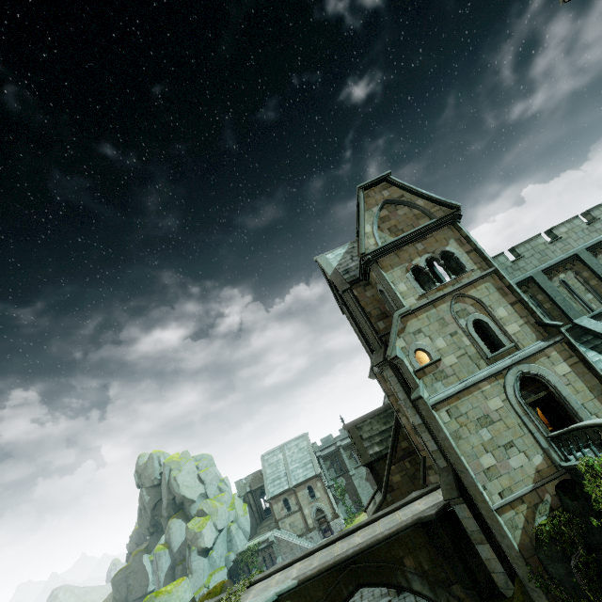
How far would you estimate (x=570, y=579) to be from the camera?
10.9 m

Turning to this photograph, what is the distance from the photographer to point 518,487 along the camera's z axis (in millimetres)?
12758

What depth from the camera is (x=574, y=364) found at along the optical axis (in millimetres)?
14211

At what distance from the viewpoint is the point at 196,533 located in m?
40.9

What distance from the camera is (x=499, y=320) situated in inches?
618

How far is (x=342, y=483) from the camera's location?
47531 millimetres

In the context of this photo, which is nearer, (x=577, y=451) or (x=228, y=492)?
(x=577, y=451)

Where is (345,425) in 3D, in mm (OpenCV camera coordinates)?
(3825, 10669, 25766)

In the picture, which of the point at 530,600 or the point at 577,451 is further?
the point at 577,451

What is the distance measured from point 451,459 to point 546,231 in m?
16.4

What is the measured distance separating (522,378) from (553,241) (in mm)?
10546

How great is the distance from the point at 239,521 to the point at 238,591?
32.7 metres

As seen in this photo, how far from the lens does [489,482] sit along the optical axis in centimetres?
1298

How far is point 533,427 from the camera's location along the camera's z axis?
13445mm

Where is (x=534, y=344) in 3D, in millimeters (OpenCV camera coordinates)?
(11564, 2164, 14891)

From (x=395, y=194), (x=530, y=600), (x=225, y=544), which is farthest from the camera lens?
(x=225, y=544)

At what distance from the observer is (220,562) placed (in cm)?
4094

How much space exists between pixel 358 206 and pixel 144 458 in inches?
2738

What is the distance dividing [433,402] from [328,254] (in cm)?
1311

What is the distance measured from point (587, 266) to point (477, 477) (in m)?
14.9

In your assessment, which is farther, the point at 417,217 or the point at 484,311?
the point at 417,217

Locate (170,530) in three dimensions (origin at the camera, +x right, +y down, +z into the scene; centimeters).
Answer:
(-1917, 3383, 4428)

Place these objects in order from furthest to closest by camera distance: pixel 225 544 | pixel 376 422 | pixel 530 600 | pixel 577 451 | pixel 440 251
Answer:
pixel 225 544 → pixel 376 422 → pixel 440 251 → pixel 577 451 → pixel 530 600
